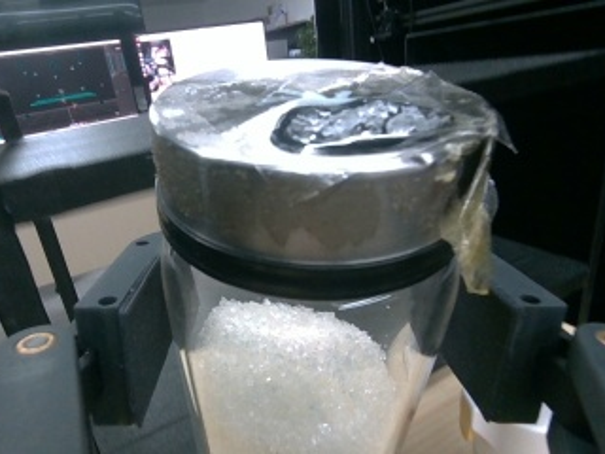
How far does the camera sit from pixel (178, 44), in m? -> 1.779 metres.
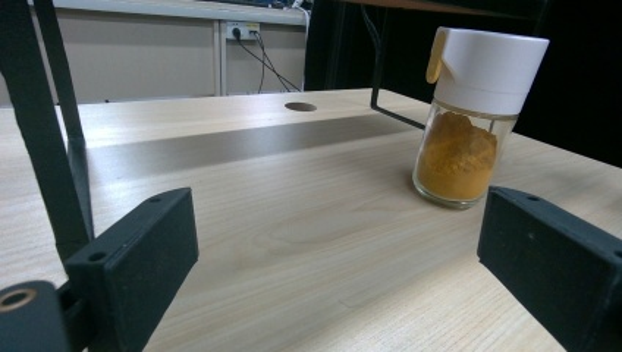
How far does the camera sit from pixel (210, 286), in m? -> 0.184 metres.
